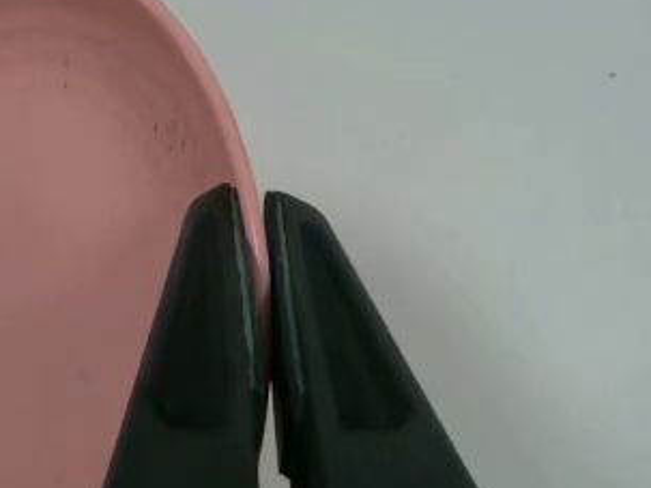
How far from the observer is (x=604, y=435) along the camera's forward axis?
31.6 centimetres

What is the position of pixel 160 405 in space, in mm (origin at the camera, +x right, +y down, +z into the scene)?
(-21, 20, 88)

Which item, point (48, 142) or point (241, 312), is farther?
point (48, 142)

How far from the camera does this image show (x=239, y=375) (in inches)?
3.66

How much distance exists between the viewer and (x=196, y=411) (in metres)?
0.089

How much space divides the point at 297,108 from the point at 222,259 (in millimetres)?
287

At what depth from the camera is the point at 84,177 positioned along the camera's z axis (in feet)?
0.521

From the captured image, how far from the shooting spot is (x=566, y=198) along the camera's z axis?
1.236 feet

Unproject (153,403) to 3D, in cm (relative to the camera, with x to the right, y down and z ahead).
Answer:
(-2.2, 2.0, 8.7)

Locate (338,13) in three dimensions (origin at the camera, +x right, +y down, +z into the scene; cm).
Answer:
(0.5, -13.8, 42.6)

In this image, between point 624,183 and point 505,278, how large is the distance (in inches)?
3.44

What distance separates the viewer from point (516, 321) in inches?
13.33

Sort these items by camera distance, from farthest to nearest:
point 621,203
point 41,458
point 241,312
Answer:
point 621,203
point 41,458
point 241,312

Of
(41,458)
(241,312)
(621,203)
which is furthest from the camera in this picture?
(621,203)

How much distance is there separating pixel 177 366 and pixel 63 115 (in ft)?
0.306

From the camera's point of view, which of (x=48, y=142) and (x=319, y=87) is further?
(x=319, y=87)

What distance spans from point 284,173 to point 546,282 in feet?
0.440

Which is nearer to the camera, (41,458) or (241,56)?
(41,458)

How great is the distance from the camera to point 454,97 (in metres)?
0.403

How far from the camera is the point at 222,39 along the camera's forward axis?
0.403 metres

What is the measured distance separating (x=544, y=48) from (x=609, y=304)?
0.152 metres

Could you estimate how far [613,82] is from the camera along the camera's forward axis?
1.310 feet
